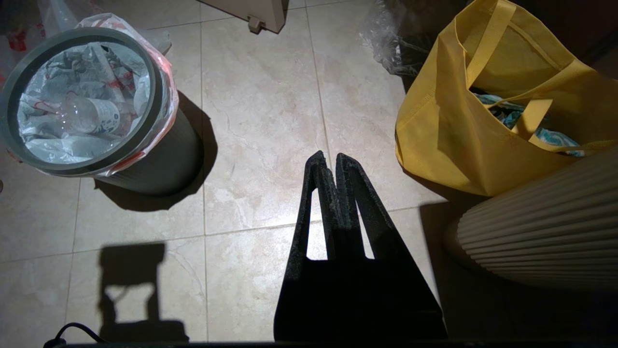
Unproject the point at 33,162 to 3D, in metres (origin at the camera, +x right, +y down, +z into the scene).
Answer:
(-0.419, -0.021, 0.467)

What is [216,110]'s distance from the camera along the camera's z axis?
2.578 feet

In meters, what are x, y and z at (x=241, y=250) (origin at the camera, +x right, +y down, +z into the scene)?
(-0.151, 0.166, 0.690)

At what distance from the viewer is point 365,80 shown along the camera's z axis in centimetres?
79.2

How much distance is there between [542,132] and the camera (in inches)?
20.46

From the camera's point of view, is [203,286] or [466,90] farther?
[203,286]

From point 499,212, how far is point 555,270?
0.333ft

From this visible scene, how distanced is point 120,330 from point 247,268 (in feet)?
0.966

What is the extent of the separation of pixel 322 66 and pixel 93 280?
739 mm

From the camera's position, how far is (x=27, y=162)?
0.468m

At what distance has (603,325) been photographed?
0.610 meters

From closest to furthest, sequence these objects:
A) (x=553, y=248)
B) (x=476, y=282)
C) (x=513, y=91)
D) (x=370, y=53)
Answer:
(x=553, y=248) → (x=513, y=91) → (x=476, y=282) → (x=370, y=53)

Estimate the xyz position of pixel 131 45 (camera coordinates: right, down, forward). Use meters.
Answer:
(-0.304, -0.222, 0.525)

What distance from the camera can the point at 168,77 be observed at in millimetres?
538

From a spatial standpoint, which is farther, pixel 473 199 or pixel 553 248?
pixel 473 199

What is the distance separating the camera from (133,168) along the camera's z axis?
547 millimetres

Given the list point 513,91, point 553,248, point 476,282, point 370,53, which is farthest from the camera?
point 370,53

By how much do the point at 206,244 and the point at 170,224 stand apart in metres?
0.102

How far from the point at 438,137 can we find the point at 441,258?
0.263 metres

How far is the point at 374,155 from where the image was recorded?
737mm

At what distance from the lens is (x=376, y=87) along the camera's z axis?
2.577 feet

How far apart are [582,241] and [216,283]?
621mm

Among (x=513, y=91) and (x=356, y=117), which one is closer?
(x=513, y=91)
